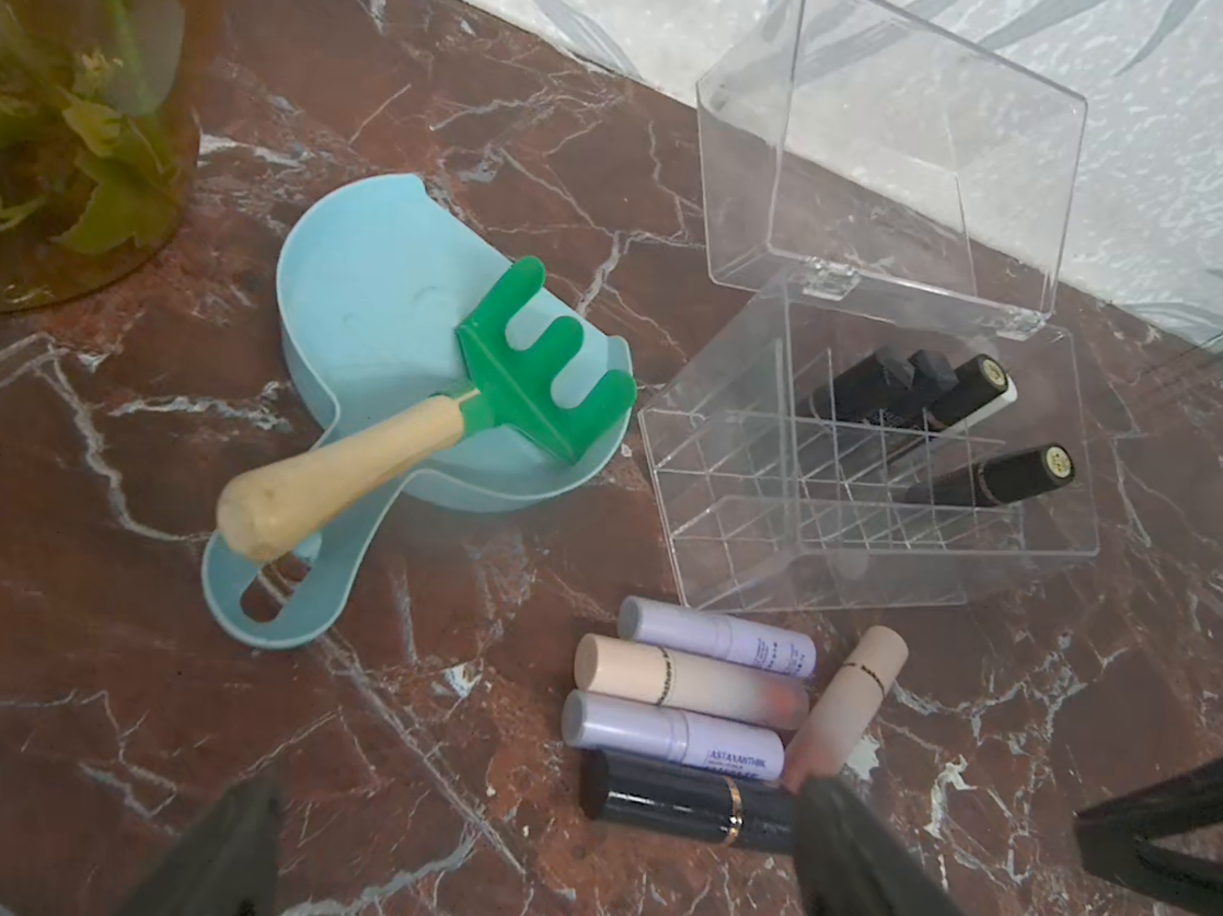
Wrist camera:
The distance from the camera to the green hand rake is 18 cm.
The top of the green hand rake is 6 cm above the tabletop.
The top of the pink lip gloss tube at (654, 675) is 2 cm above the tabletop.
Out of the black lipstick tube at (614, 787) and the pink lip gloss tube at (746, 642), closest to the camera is the black lipstick tube.
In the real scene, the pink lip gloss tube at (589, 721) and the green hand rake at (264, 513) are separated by 13 cm, point to point.
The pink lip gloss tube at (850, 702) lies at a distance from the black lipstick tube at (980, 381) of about 14 cm.
